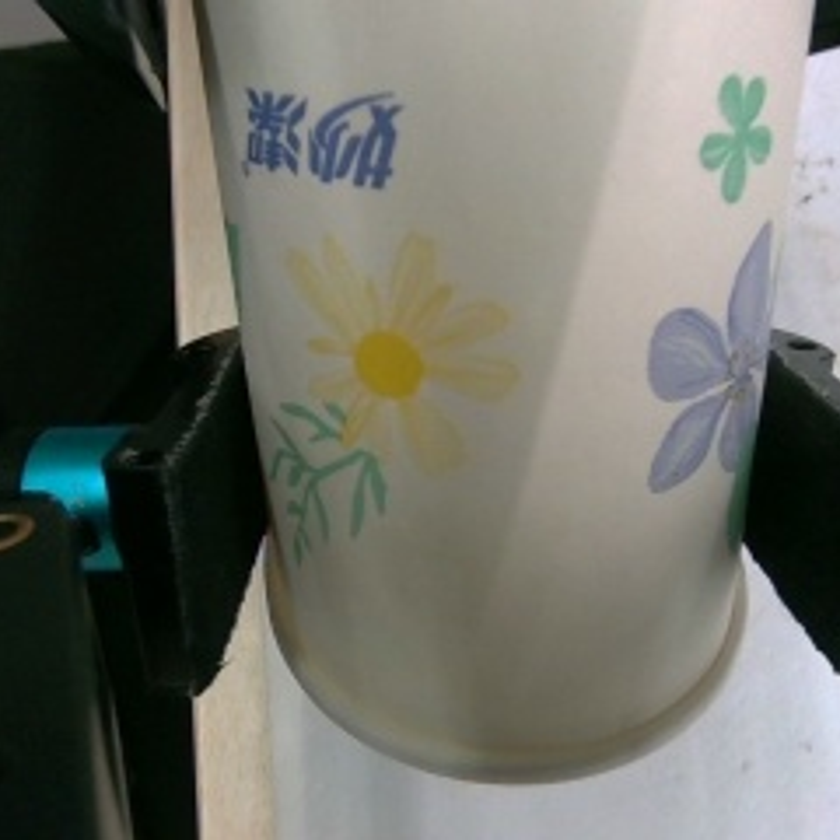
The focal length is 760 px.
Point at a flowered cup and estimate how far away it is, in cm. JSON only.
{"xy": [502, 166], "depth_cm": 6.3}
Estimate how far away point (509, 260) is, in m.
0.066
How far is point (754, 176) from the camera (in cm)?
7.1
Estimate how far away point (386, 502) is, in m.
0.078
